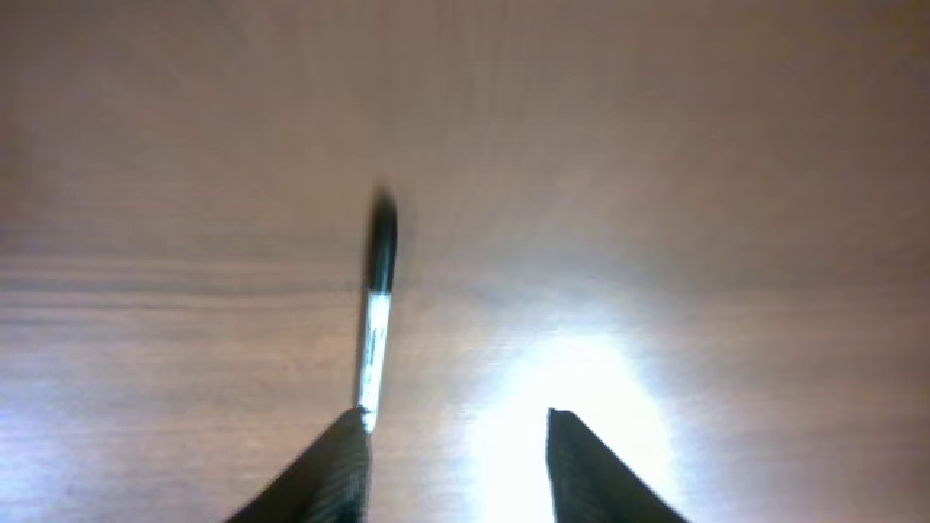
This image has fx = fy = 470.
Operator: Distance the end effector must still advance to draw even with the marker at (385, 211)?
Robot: Approximately 166 millimeters.
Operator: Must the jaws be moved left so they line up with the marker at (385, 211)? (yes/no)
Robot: Yes.
